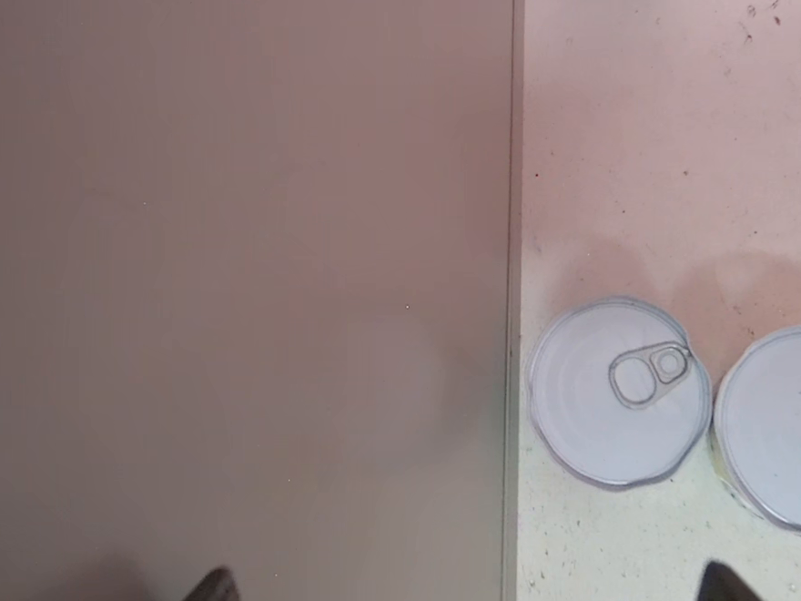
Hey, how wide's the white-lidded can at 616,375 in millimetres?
~69 mm

